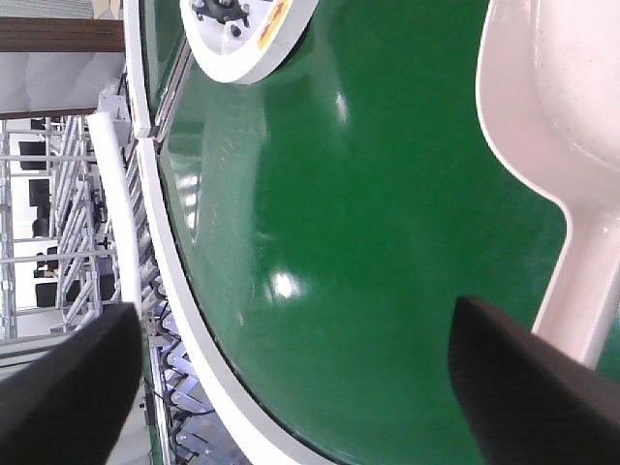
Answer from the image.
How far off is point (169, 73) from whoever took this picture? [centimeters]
117.3 centimeters

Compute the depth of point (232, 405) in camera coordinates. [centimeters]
76.4 centimeters

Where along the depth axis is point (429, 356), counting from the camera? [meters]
0.427 meters

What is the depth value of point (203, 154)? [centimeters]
95.3 centimeters

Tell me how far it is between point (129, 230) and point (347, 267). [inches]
54.7 inches

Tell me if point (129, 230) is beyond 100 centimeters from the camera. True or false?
true

